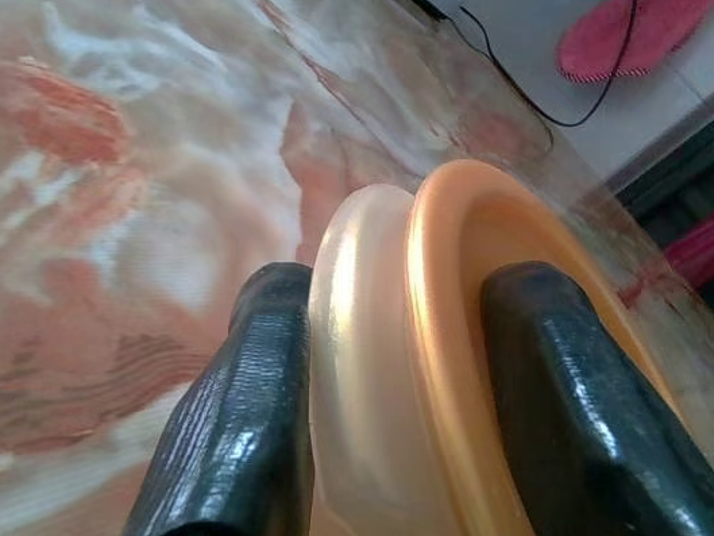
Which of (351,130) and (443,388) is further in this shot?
(351,130)

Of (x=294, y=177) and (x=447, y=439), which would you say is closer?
(x=447, y=439)

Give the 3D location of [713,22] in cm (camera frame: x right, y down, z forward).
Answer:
(48.0, -33.1, 71.9)

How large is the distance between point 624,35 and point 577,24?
0.214 feet

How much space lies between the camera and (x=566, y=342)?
0.07 m

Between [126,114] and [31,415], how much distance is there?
4.39 inches

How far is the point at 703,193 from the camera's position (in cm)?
81.5

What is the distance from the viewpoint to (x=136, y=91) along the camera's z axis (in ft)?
0.64

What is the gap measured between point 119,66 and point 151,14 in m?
0.05

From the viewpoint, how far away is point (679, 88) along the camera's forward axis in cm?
74.8

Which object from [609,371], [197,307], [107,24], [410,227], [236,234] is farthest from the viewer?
[107,24]

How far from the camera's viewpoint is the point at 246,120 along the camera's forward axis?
0.756 feet

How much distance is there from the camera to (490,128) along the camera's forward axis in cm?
49.1

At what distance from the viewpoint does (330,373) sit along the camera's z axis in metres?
0.07

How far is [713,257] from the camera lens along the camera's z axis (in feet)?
2.27

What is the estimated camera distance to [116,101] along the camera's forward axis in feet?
0.61

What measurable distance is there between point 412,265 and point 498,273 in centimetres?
2.6

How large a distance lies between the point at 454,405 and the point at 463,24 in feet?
2.58

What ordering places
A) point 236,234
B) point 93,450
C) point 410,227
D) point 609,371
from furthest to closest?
point 236,234, point 93,450, point 410,227, point 609,371

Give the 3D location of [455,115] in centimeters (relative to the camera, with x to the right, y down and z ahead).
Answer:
(8.0, -12.5, 44.2)

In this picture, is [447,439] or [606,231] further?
[606,231]

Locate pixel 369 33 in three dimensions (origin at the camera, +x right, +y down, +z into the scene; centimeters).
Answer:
(1.0, -18.8, 43.2)

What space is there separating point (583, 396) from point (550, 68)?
2.880ft
